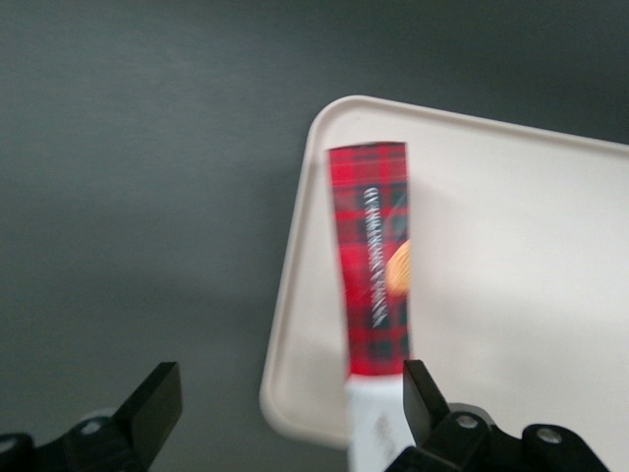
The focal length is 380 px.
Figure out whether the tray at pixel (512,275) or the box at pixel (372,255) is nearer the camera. the box
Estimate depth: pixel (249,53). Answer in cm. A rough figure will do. about 28 centimetres
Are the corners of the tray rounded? Yes, they're rounded.
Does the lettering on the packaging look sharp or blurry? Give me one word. Blurry
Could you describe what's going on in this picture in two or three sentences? A long, narrow package with a red and black plaid pattern and a white lower end lies over a pale, round-cornered tray. The tray rests on a plain dark grey surface. Two black gripper fingers reach in from the bottom of the view, one of them overlapping the package.
